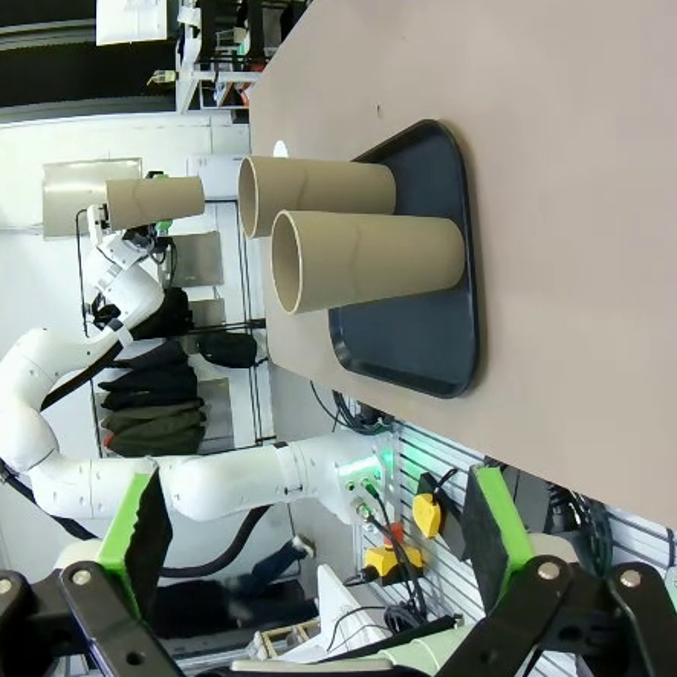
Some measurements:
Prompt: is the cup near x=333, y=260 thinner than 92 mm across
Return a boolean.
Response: true

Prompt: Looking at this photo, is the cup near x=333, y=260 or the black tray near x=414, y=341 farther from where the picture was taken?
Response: the black tray

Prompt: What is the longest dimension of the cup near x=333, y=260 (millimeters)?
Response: 172 mm

